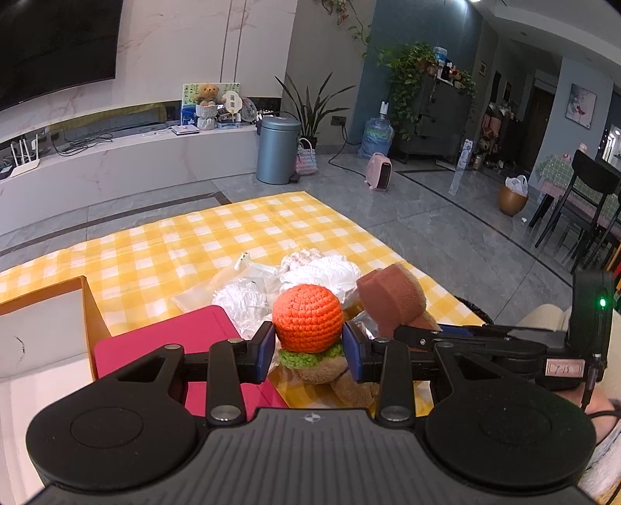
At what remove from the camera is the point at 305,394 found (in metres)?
0.295

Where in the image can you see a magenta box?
[163, 342]

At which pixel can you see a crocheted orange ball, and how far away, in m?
[309, 319], 0.133 m

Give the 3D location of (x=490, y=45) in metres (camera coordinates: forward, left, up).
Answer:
(2.859, -2.732, 3.269)

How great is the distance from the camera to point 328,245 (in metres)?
0.537

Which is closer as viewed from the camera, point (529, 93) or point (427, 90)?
point (427, 90)

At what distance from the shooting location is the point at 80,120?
3.811ft

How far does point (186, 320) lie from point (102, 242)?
37.9cm

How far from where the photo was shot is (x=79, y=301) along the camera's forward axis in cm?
22.9

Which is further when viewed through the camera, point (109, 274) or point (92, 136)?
point (92, 136)

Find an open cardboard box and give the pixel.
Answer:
[47,330]

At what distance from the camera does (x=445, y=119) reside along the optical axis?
2.726m

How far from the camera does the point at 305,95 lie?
2024mm

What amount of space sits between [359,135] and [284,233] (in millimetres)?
2417

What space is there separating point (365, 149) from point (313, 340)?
8.953 feet

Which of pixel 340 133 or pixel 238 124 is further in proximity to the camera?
pixel 340 133

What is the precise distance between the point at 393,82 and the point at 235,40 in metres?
1.607

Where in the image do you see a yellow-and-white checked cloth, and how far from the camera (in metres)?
[163,253], 0.445 metres

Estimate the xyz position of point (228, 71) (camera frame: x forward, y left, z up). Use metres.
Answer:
(1.573, 0.549, 1.245)

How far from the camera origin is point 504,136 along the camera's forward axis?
13.806 ft

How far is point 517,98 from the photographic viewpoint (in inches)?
162.63

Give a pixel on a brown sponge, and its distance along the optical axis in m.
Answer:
(390,301), 0.248 m
